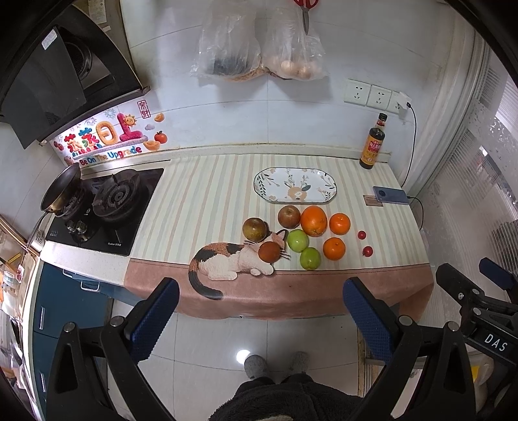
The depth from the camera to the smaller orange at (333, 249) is 49.3 centimetres.
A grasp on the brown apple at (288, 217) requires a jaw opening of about 6.2 centimetres.
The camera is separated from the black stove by 58.0 centimetres.
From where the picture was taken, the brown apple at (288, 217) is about 53.8 centimetres away.
